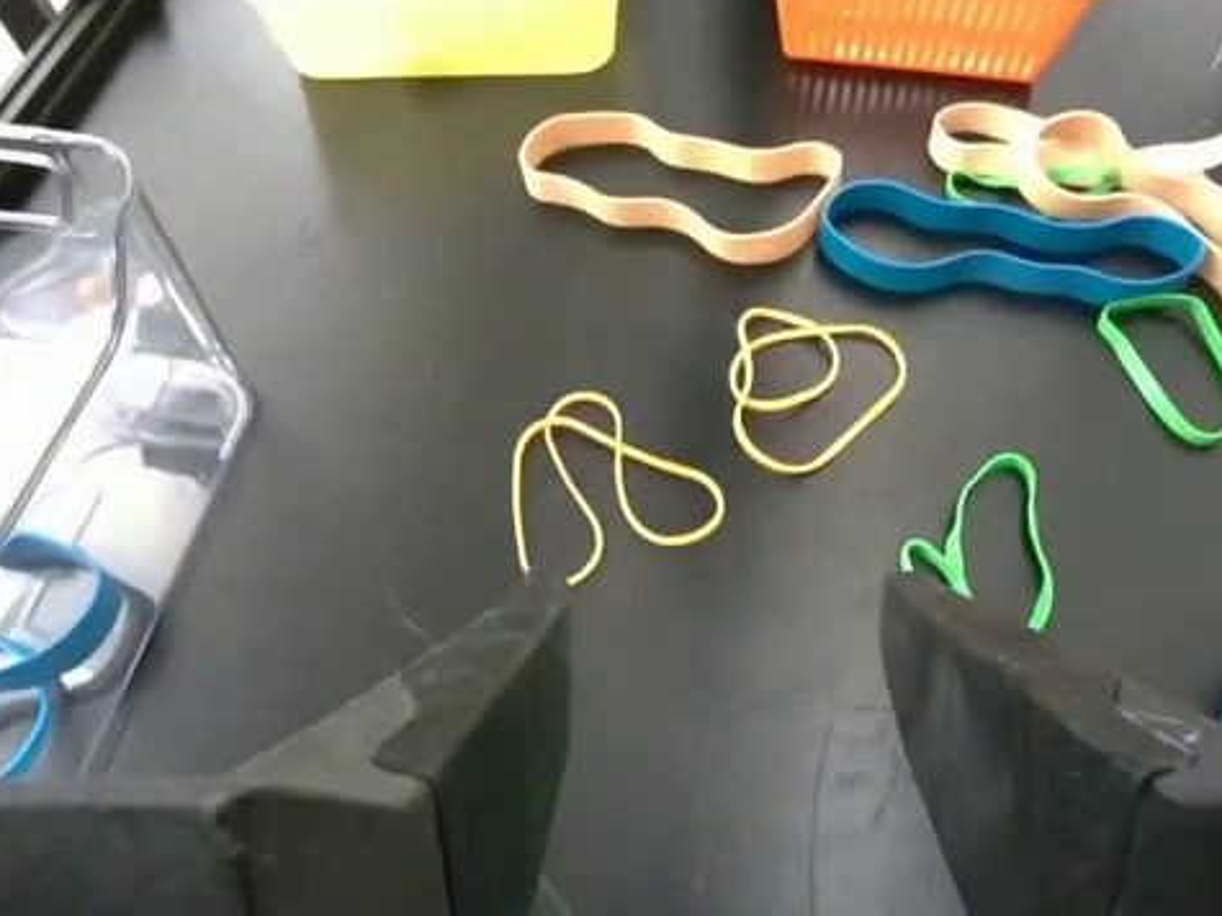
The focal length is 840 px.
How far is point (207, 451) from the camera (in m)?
0.321
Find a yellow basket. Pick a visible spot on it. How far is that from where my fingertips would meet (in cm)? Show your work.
Where the fingertips would meet: pixel (732, 607), depth ≈ 11.0 cm
Yellow basket: pixel (348, 32), depth ≈ 41.1 cm
Forward = object depth − fingertip depth = 41.1 − 11.0 = 30.1 cm
Right of the fingertips ≈ -16.3 cm
Down from the fingertips ≈ -23.3 cm
Distance = √(forward² + right² + down²) = √(30.1² + (-16.3)² + (-23.3)²) = 41.4 cm
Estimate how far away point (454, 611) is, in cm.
28.7
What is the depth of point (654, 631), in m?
0.281
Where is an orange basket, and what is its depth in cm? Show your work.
Location: (966, 32)
Edges: (783, 36), (1066, 36)
Size in pixels = 1066 − 783 = 283 px
Physical size ≈ 13.1 cm
Distance from the camera = focal length × physical size / size in pixels = 840 × 13.1 / 283 = 38.9 cm
